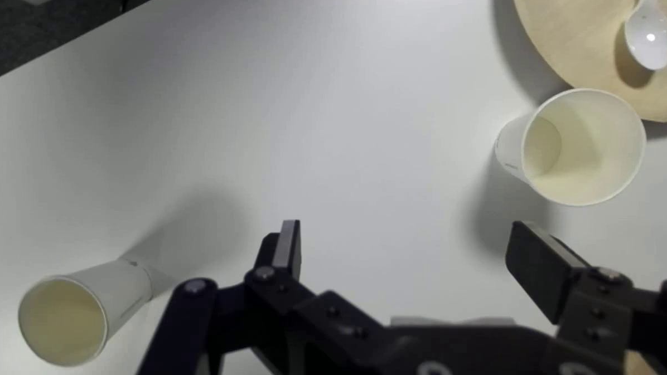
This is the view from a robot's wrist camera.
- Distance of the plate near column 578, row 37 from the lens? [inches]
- The depth at the plate near column 578, row 37 is 13.4 in.
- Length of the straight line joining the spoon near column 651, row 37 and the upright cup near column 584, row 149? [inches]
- The spoon near column 651, row 37 and the upright cup near column 584, row 149 are 4.4 in apart.
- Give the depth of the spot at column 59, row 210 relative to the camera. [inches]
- The spot at column 59, row 210 is at a depth of 15.8 in.
